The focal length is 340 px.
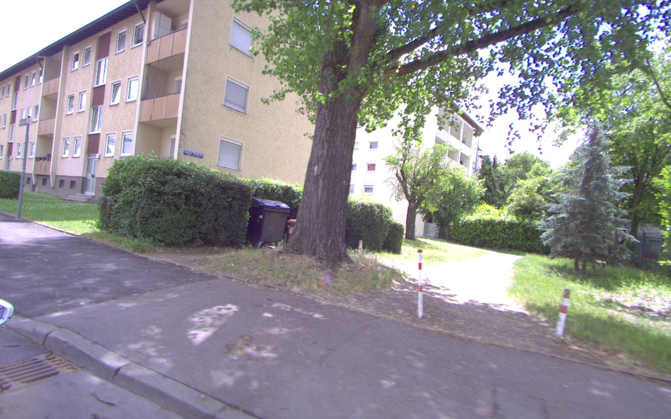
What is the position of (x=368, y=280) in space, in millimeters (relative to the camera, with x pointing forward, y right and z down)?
(6706, 608, 1155)

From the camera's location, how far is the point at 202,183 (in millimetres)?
8419

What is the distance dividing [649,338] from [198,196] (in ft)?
28.9

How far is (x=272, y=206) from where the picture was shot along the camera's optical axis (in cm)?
1029

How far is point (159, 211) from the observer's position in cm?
799

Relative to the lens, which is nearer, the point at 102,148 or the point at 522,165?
the point at 102,148

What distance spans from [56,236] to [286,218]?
19.0 feet

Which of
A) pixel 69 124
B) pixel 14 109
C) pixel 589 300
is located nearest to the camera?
pixel 589 300

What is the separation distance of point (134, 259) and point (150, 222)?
1.28 meters

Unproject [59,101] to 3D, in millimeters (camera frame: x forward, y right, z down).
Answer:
(25622, -20634, -8398)

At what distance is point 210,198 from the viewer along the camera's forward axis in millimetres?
8703

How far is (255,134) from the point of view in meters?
17.9

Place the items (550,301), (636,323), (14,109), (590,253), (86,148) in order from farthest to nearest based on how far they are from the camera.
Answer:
1. (14,109)
2. (86,148)
3. (590,253)
4. (550,301)
5. (636,323)

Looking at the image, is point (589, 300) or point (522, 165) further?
point (522, 165)

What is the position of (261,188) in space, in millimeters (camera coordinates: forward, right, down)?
(11509, -2521, -979)

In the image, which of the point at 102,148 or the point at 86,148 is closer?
the point at 102,148

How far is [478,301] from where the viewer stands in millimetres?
6789

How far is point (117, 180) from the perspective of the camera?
848 cm

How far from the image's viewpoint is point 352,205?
13078 millimetres

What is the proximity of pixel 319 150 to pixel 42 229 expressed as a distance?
770 centimetres

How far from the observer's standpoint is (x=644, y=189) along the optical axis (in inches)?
731

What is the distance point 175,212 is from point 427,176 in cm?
1666

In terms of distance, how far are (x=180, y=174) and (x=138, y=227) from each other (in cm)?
150
